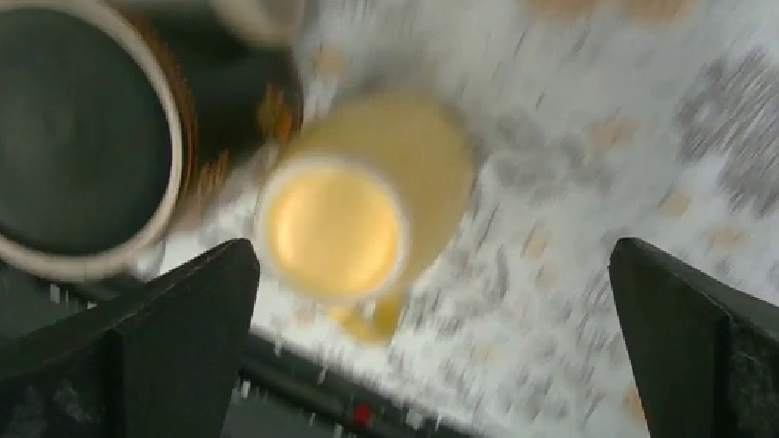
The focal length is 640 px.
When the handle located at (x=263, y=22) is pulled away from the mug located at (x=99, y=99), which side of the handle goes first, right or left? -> right
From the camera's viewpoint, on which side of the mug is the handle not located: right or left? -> left
